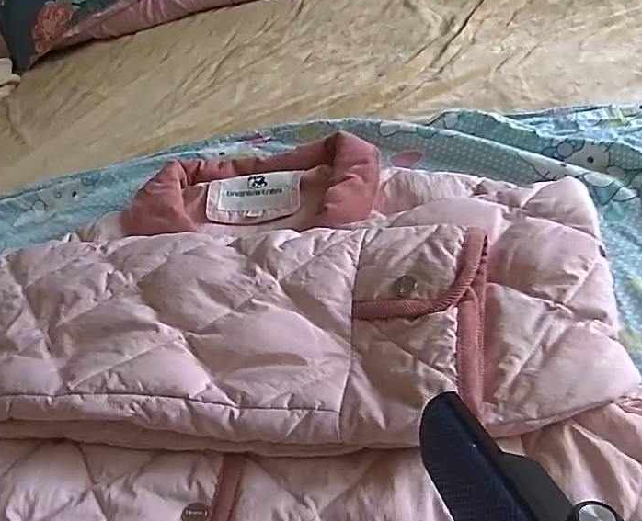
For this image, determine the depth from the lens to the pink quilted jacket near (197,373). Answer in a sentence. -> The depth of the pink quilted jacket near (197,373) is 12.6 inches.
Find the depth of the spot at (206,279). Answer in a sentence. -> The spot at (206,279) lies at roughly 14.3 inches from the camera.
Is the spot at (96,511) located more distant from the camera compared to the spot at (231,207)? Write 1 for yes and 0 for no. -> 0
